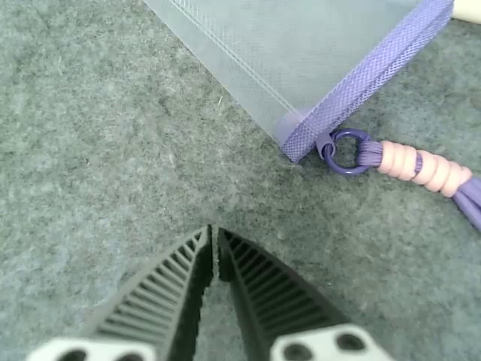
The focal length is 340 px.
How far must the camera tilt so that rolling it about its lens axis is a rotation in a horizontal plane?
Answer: 15 deg
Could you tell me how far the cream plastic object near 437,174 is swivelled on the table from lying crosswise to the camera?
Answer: 20 deg
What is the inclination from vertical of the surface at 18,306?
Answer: 90 deg
